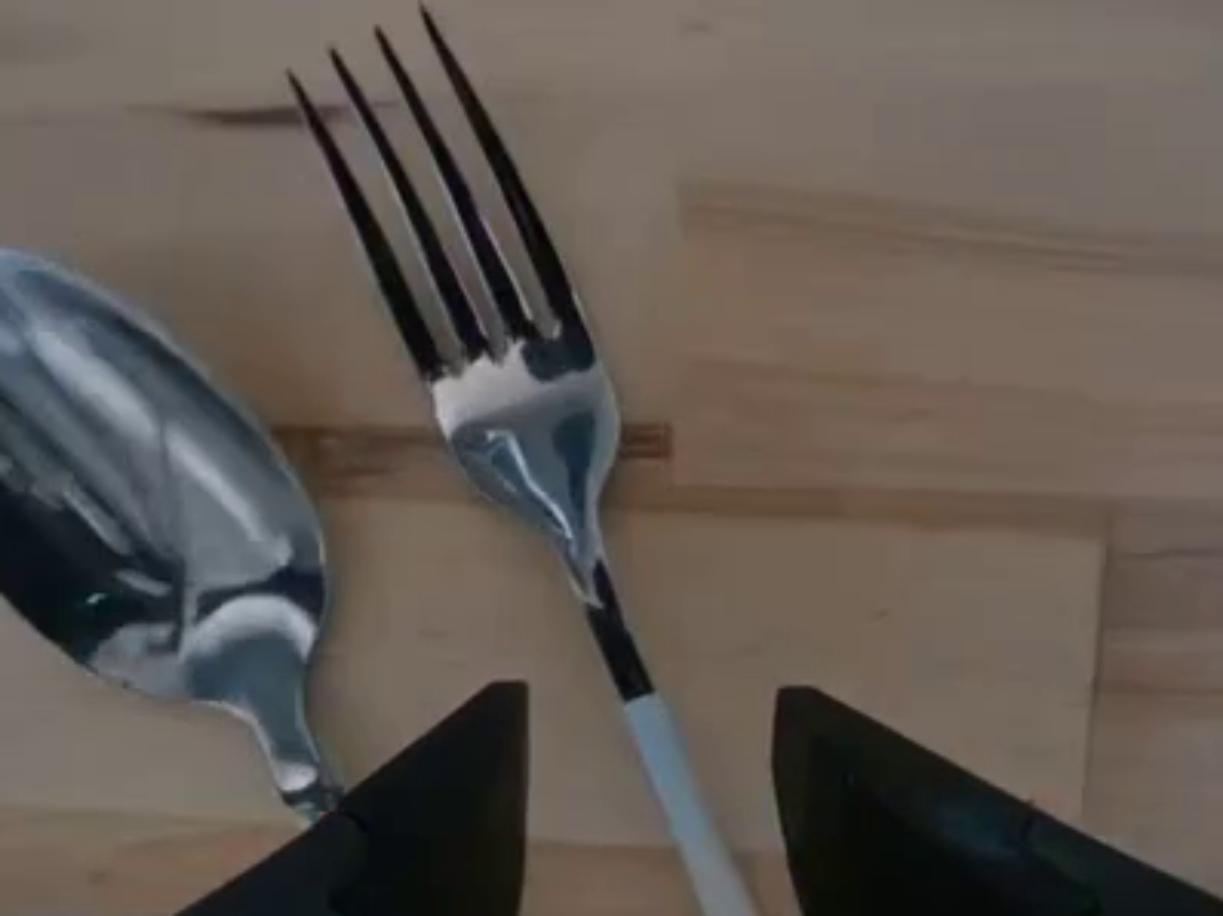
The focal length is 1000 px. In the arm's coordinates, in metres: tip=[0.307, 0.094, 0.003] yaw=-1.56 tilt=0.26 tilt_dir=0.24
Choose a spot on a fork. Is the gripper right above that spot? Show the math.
Fork: pixel (545, 453)
Going straight down, the gripper lands at: (662, 711)
Offset right in the picture ~ -0.015 m
Offset up in the picture ~ 0.031 m
Picture right, in the arm's axes = (cos(yaw), sin(yaw)) = (cos(-1.56), sin(-1.56)) = (0.011, -1.000)
Picture up, in the arm's axes = (-sin(yaw), cos(yaw)) = (1.000, 0.011)
Move = offset right * picture right + offset up * picture up = -0.015 * (0.011, -1.000) + 0.031 * (1.000, 0.011) = (0.031, 0.015) m
Target = tip + move = (0.307, 0.094) + (0.031, 0.015) = (0.338, 0.109) m
Distance to move = sqrt(0.031**2 + 0.015**2) = 0.034 m
Lined up (within 0.02 m)? 0.034 >= 0.02, so no
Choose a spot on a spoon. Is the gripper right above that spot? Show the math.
Spoon: pixel (124, 514)
Going straight down, the gripper lands at: (662, 711)
Offset right in the picture ~ -0.060 m
Offset up in the picture ~ 0.025 m
Picture right, in the arm's axes = (cos(yaw), sin(yaw)) = (cos(-1.56), sin(-1.56)) = (0.011, -1.000)
Picture up, in the arm's axes = (-sin(yaw), cos(yaw)) = (1.000, 0.011)
Move = offset right * picture right + offset up * picture up = -0.060 * (0.011, -1.000) + 0.025 * (1.000, 0.011) = (0.024, 0.060) m
Target = tip + move = (0.307, 0.094) + (0.024, 0.060) = (0.331, 0.154) m
Distance to move = sqrt(0.024**2 + 0.060**2) = 0.065 m
Lined up (within 0.02 m)? 0.065 >= 0.02, so no
